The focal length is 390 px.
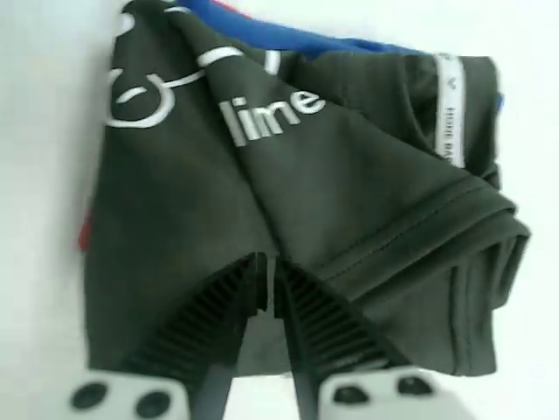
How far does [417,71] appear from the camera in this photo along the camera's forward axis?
0.157 metres

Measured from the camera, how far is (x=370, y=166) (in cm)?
15.7

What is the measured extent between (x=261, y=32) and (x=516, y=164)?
173 millimetres

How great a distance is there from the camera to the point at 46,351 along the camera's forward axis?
19.6cm

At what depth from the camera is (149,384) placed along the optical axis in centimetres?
7.3

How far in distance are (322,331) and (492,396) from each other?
8.48 inches

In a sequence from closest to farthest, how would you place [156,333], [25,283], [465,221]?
[156,333]
[465,221]
[25,283]

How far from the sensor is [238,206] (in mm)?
155

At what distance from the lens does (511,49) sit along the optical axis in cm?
23.6

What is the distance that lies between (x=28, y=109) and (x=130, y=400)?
0.173 m

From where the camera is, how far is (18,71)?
186mm

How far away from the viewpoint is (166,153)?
155 mm

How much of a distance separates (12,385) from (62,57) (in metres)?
0.162

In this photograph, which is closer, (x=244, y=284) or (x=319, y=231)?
(x=244, y=284)

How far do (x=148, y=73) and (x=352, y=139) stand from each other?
87mm

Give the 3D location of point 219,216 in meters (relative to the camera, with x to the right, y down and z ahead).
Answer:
(-0.027, 0.002, 0.153)

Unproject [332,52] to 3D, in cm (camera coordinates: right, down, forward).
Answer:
(1.8, -6.6, 16.7)

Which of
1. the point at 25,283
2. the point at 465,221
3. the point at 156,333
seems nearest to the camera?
the point at 156,333

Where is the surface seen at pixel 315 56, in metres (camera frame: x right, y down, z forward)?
(0.012, -0.071, 0.181)

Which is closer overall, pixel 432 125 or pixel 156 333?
pixel 156 333

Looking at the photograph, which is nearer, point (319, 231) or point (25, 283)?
point (319, 231)

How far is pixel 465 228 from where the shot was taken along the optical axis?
14.5cm

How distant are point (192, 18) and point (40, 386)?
0.619 ft
